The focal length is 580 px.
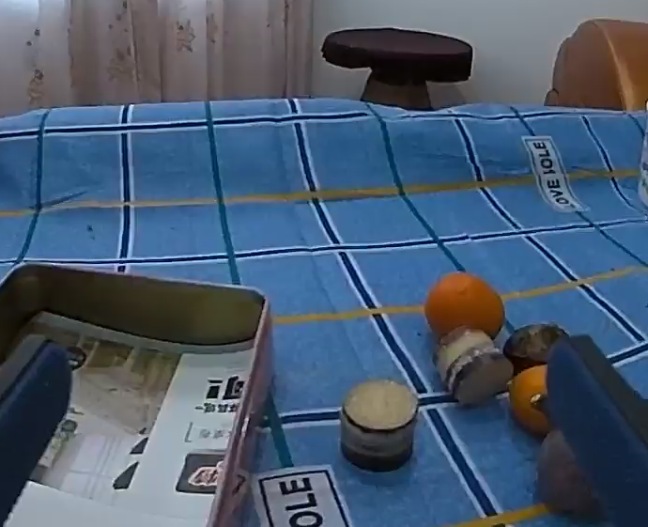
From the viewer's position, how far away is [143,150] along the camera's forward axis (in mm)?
469

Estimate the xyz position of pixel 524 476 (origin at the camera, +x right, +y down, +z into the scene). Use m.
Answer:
(0.093, 0.102, 0.245)

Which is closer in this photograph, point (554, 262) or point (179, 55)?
point (554, 262)

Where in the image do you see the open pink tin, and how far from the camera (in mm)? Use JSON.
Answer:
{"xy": [98, 474], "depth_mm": 233}

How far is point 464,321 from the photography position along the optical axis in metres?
0.303

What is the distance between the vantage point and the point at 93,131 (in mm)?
465

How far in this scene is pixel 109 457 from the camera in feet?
0.795

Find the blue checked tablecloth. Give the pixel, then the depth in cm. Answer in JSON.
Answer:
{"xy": [227, 194], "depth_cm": 46.6}

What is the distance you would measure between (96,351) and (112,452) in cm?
7.3

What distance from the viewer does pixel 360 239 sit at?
0.430 metres

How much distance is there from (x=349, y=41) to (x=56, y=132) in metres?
1.842

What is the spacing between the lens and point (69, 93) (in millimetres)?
1289

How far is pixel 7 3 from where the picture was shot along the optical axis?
1.036 meters

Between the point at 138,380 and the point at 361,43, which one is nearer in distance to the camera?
the point at 138,380

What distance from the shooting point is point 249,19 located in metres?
2.043

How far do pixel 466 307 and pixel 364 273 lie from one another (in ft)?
0.330

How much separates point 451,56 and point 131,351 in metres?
1.995

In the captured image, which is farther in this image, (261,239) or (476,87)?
(476,87)

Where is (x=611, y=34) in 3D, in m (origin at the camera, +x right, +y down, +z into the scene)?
(0.819, -0.612, 1.370)
